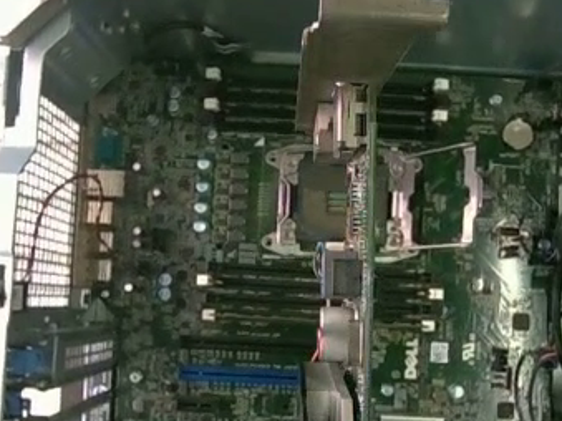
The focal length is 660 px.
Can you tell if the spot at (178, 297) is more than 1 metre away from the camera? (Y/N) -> N.
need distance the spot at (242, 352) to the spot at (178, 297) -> Approx. 0.055 metres.
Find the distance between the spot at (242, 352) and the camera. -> Approx. 0.413 metres.
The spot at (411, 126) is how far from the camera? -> Approx. 0.427 metres.
